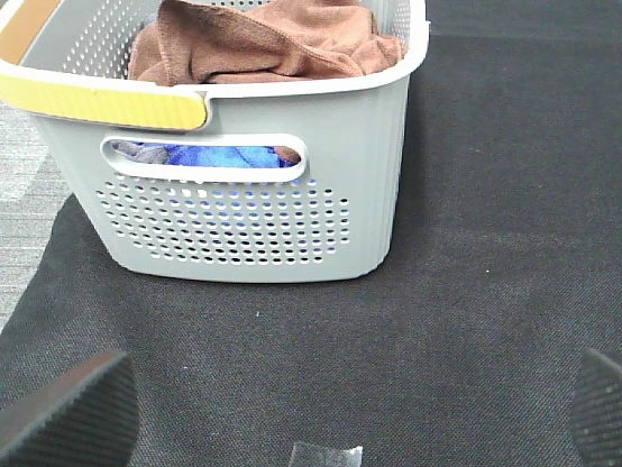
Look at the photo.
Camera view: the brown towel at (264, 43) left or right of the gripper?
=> The brown towel at (264, 43) lies to the gripper's left.
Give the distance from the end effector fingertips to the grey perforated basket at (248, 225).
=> The gap from the gripper tips to the grey perforated basket at (248, 225) is around 27.1 centimeters.
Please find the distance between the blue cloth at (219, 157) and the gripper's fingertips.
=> Distance from the fingertips to the blue cloth at (219, 157): 28.2 centimeters.
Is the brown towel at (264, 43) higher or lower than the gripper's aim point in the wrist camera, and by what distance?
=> The up/down offset of the brown towel at (264, 43) from the tool axis, in the gripper's own frame, is 6.5 centimeters up.
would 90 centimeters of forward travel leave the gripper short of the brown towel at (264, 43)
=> No.
